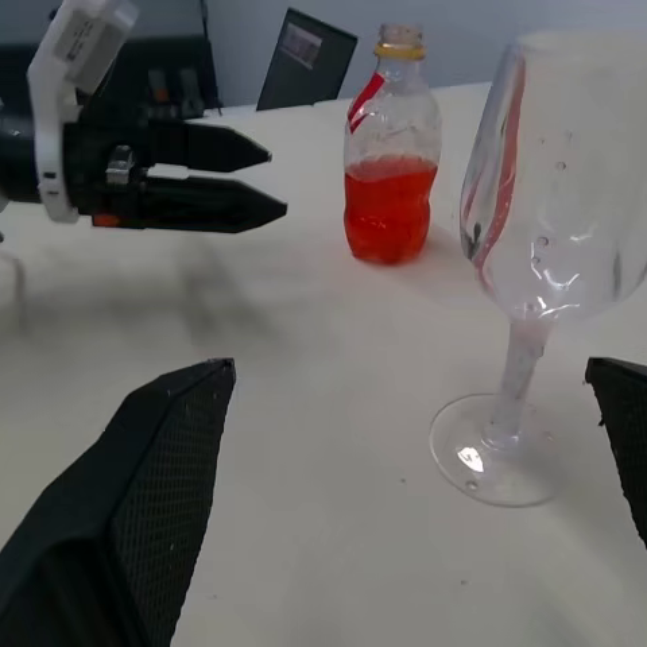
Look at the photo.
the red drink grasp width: 2.4 in
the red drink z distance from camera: 14.2 in
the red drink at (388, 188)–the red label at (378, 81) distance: 2.7 in
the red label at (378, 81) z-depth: 13.5 in
